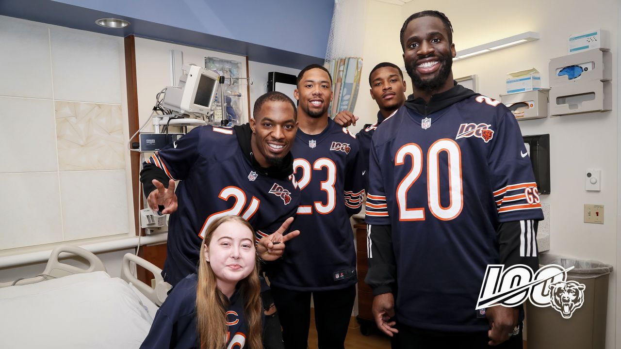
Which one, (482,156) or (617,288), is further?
(617,288)

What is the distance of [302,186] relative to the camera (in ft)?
6.39

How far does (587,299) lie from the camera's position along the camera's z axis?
2.45 meters

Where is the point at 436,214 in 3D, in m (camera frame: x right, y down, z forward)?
(0.38, 0.12, 1.25)

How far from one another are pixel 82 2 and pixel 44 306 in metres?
1.64

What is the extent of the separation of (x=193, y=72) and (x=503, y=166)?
1906mm

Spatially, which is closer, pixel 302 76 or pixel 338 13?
pixel 302 76

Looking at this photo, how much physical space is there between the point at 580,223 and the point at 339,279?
6.00ft

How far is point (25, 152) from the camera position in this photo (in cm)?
249

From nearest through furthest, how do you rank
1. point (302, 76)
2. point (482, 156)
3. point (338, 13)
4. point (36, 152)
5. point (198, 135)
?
point (482, 156) → point (198, 135) → point (302, 76) → point (36, 152) → point (338, 13)

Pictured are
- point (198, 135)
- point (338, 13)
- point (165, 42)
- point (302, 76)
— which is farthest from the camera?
point (338, 13)

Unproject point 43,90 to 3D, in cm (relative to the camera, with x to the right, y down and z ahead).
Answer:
(-164, -52, 254)

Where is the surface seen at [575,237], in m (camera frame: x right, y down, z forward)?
(1.75, 0.42, 2.73)

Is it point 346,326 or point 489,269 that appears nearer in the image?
point 489,269

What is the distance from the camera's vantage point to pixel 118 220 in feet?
9.36

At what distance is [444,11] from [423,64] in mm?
2637

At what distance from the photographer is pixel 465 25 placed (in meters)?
3.43

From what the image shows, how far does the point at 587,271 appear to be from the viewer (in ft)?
7.95

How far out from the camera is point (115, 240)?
2.72 metres

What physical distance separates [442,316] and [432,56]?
807 millimetres

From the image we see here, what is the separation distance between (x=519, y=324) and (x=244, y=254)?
87cm

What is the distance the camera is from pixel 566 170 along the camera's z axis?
277cm

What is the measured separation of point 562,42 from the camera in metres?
2.77
